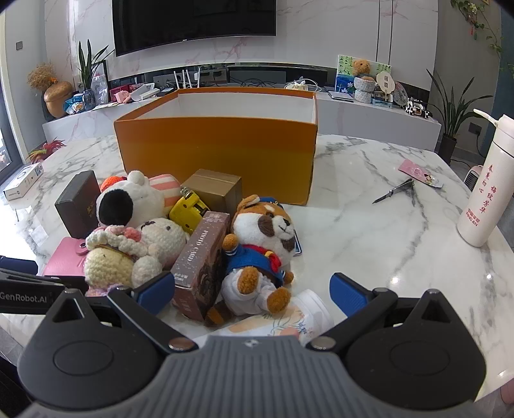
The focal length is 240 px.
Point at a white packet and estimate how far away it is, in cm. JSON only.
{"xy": [288, 318], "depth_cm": 17.6}
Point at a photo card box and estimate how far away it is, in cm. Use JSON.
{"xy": [199, 267], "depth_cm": 17.9}
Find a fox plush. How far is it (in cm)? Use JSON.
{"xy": [260, 251], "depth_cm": 20.6}
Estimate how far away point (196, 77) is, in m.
1.458
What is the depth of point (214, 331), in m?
0.190
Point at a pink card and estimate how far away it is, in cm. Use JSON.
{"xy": [418, 171], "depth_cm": 41.6}
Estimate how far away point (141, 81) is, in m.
1.564
